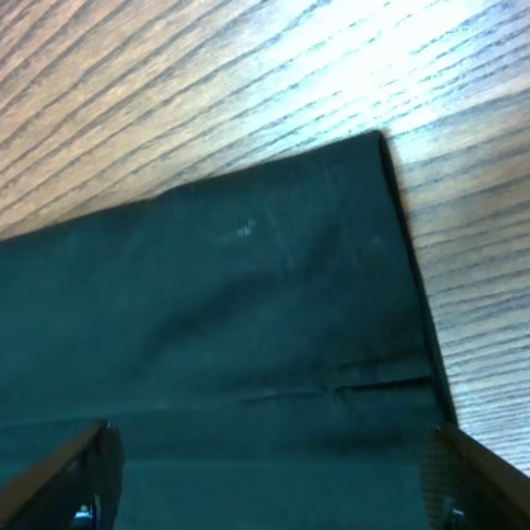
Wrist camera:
[request] Tell me the sideways offset of the dark fabric at pixel x=205, y=316 relative to the end effector. Roughly is fine.
[reply] 30 mm to the left or so.
[request] Forward gap along the gripper's pointing direction between gripper tips and the dark fabric at pixel x=205, y=316? Roughly is fine.
[reply] Around 120 mm to go.
